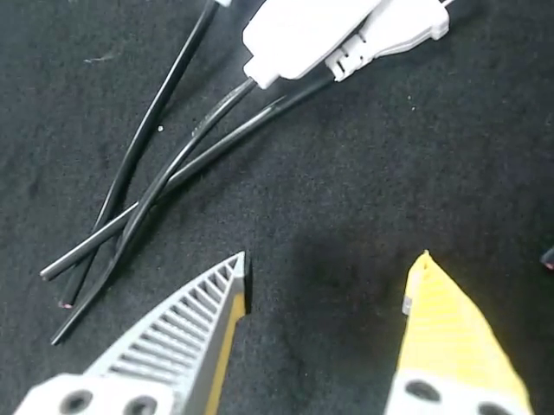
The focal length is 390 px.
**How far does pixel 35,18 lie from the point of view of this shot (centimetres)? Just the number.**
19.0

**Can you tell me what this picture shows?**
Two gripper fingers, one gray and ribbed and one yellow, reach over a dark fabric surface where black cables and white plastic connectors lie.

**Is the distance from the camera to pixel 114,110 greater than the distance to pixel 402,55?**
Yes.

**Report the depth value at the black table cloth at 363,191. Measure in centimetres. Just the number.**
13.9

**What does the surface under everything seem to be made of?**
It seems to be made of a soft, felt-like fabric.

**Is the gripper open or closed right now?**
It is open.

